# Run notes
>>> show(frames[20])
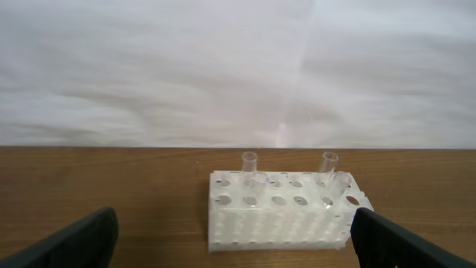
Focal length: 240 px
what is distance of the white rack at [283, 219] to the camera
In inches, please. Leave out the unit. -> 11.1
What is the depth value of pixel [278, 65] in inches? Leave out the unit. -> 14.4
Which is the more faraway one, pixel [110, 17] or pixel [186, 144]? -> pixel [186, 144]
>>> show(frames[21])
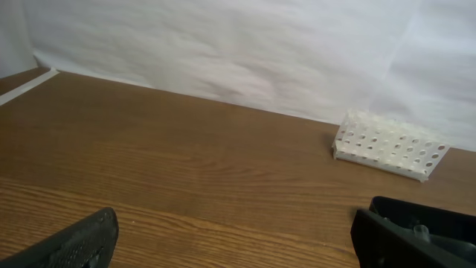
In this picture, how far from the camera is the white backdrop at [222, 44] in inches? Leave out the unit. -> 22.5
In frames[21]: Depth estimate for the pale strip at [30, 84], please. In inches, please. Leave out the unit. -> 21.8
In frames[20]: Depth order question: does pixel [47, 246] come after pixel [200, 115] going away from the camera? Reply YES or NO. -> NO
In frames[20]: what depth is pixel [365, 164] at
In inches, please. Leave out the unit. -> 17.8
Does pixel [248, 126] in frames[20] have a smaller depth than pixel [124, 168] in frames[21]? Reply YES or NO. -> NO
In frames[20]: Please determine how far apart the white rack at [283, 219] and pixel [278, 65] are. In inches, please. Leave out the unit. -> 8.7
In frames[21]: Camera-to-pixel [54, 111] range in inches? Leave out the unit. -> 18.6
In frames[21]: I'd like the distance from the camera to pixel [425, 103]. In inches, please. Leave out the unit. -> 23.1
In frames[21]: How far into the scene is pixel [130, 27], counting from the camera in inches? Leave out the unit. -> 22.4
